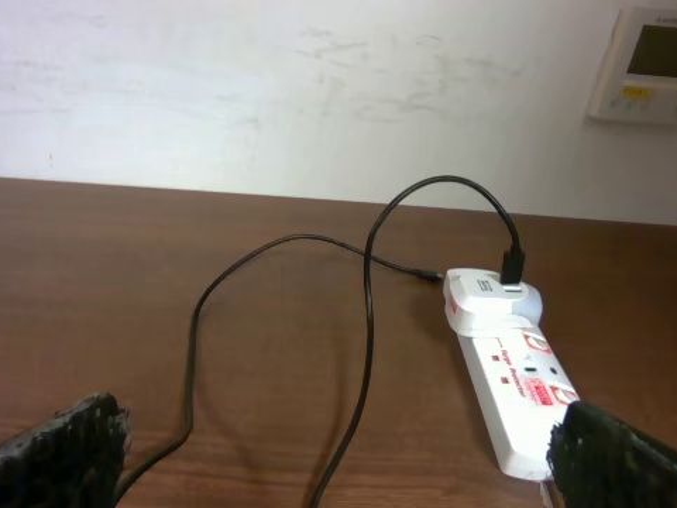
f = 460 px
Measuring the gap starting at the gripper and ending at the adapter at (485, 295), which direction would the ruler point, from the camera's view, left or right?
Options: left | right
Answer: right
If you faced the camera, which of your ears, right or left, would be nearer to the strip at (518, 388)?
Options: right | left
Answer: left
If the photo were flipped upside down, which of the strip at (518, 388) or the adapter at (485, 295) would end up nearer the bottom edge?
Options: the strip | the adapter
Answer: the adapter
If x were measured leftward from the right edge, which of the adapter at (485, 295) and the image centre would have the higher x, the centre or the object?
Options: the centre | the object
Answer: the centre
